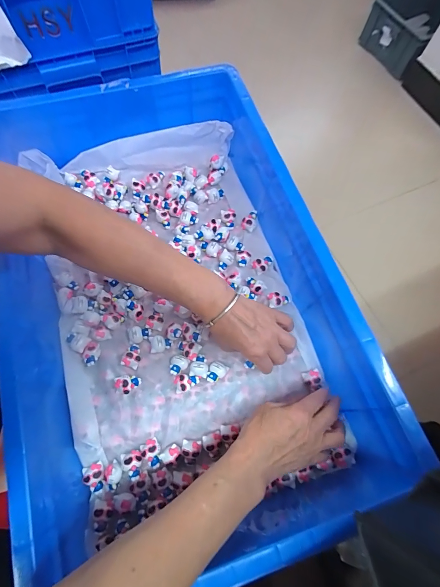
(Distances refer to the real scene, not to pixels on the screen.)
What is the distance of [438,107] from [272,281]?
58.21 inches

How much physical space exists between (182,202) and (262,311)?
260mm

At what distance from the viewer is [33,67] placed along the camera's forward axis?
0.579m

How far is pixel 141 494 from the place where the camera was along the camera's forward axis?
0.337 m

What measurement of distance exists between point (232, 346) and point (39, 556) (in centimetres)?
27.0

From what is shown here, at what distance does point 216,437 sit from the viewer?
1.209 ft

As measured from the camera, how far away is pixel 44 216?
0.856 feet

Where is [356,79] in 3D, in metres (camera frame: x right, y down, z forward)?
(0.715, -1.119, 1.603)

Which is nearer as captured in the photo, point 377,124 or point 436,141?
point 436,141

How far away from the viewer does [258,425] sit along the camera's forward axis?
303 millimetres

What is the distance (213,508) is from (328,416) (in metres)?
0.174

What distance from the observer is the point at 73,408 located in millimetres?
367

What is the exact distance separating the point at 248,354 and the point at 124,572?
8.92 inches

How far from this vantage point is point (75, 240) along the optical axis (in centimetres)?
28.4

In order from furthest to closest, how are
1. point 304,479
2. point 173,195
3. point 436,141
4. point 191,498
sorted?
point 436,141 → point 173,195 → point 304,479 → point 191,498

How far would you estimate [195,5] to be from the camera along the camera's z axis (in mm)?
1798

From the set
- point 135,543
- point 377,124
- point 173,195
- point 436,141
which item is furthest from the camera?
point 377,124

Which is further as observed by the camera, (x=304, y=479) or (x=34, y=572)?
(x=304, y=479)

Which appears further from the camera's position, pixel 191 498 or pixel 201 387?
pixel 201 387

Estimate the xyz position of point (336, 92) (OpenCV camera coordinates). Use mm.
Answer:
(648, -1121, 1702)

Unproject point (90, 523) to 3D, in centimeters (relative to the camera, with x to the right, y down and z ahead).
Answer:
(-15.4, 27.5, 31.7)

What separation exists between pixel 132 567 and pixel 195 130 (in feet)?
1.953

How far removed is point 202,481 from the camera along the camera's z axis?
0.828 feet
